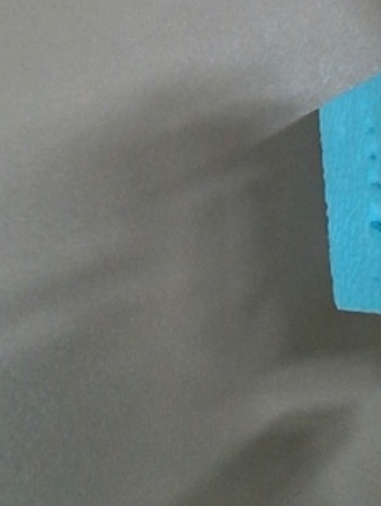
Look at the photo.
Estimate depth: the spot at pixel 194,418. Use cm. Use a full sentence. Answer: The distance from the camera to the spot at pixel 194,418 is 17.7 cm.
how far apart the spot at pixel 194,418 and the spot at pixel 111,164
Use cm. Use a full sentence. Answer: The vector from the spot at pixel 194,418 to the spot at pixel 111,164 has a length of 7.0 cm.
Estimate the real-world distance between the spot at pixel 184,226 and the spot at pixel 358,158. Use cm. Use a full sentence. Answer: Going straight from the spot at pixel 184,226 to the spot at pixel 358,158 covers 5.0 cm.
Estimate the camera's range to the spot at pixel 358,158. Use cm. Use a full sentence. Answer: The spot at pixel 358,158 is at a depth of 16.8 cm.
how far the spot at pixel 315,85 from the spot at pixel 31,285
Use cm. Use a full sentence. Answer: The spot at pixel 31,285 lies at a distance from the spot at pixel 315,85 of about 9.9 cm.
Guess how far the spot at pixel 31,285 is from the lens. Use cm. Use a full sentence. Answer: The spot at pixel 31,285 has a depth from the camera of 16.9 cm.
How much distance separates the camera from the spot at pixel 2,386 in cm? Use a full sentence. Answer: The spot at pixel 2,386 lies at roughly 16.7 cm from the camera.
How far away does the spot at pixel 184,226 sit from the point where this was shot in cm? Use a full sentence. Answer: Relative to the camera, the spot at pixel 184,226 sits at a depth of 17.8 cm.
